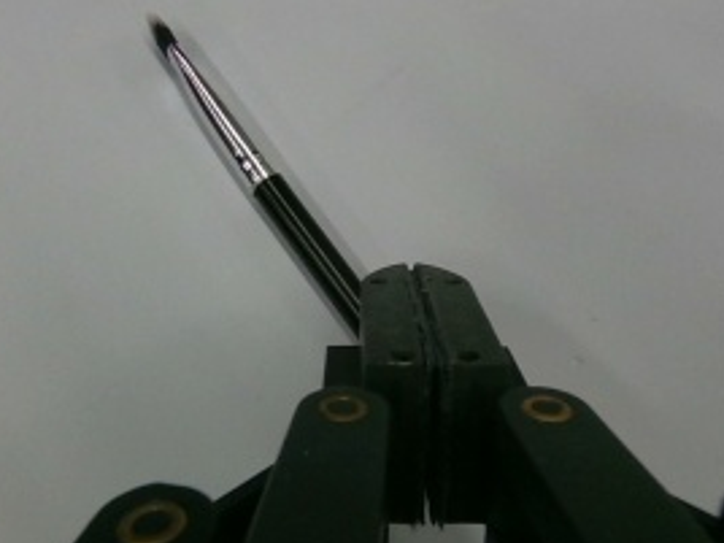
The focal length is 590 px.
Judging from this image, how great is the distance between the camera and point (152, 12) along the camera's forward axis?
14.7 cm

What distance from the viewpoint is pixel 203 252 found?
125 millimetres

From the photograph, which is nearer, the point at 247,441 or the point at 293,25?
the point at 247,441

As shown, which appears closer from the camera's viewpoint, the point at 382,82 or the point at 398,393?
the point at 398,393

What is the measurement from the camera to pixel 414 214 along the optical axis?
5.11 inches

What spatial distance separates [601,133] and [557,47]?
0.026 metres

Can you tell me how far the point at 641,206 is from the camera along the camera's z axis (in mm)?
132

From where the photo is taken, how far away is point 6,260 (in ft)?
0.406

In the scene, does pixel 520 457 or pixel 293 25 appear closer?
pixel 520 457

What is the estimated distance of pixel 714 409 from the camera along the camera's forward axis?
11.7 cm

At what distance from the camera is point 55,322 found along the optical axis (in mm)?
119

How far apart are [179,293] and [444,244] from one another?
0.057 metres

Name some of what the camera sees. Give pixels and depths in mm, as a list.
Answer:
- silver ferrule [249,158]: 133 mm

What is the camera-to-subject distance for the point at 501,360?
76 millimetres

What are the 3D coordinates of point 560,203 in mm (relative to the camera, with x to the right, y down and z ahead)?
(44, -15, 131)

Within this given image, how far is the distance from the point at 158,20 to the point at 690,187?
5.26 inches

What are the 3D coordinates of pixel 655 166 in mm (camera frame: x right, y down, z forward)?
(68, -24, 136)
